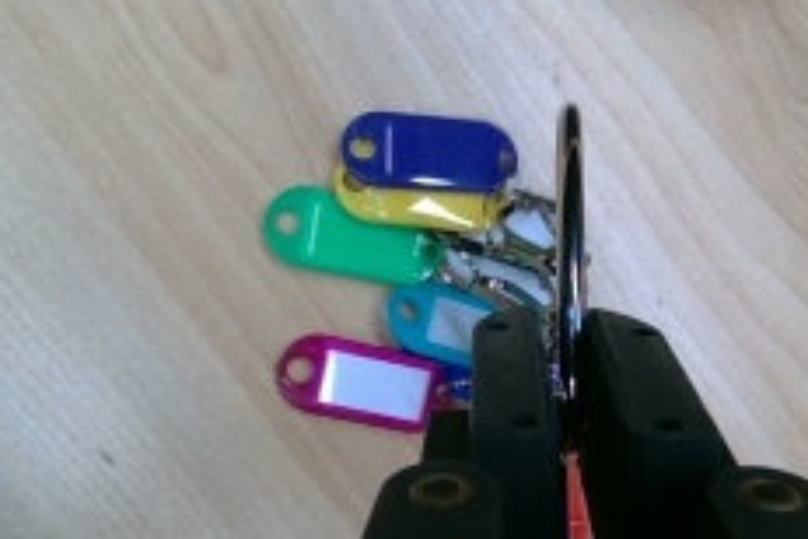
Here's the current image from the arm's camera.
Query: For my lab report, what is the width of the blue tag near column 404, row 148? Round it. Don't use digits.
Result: Two centimetres.
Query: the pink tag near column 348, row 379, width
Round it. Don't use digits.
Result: Two centimetres.
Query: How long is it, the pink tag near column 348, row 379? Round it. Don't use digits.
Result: Four centimetres.
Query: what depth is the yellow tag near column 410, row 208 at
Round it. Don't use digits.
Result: Twenty centimetres.
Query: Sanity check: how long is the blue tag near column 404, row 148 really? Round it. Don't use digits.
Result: Five centimetres.
